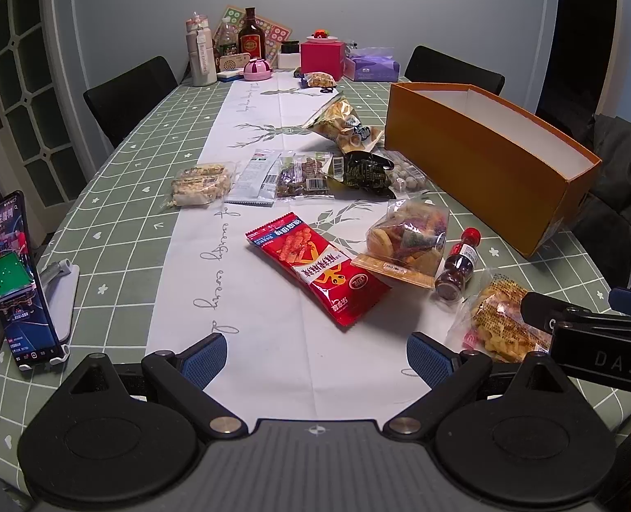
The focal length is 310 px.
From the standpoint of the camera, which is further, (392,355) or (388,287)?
(388,287)

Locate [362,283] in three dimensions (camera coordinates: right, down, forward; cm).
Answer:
(4.1, 2.4, 26.7)

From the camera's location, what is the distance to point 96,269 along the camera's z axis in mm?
287

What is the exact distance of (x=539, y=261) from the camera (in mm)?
301

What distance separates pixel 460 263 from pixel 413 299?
5.6cm

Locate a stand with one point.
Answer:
(64, 304)

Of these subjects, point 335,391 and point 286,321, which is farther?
point 286,321

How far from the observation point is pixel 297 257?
0.285 m

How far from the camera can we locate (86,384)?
0.068m

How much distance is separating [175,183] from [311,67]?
2.098 feet

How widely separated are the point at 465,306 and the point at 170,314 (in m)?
0.264

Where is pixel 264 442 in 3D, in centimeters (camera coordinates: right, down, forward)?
(-1.0, 3.8, 5.3)

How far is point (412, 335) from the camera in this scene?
132 mm

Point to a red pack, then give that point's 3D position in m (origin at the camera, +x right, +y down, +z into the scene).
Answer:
(319, 269), at (0.004, 0.012, 0.276)

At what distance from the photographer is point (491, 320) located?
22.1cm

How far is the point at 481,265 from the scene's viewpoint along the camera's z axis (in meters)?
0.296

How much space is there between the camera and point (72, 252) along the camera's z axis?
30.8 cm

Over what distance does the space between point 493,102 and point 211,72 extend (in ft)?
2.591

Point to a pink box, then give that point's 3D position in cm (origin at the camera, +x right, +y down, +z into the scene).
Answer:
(321, 58), at (1.7, -57.0, 74.9)

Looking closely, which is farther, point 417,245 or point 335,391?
point 417,245
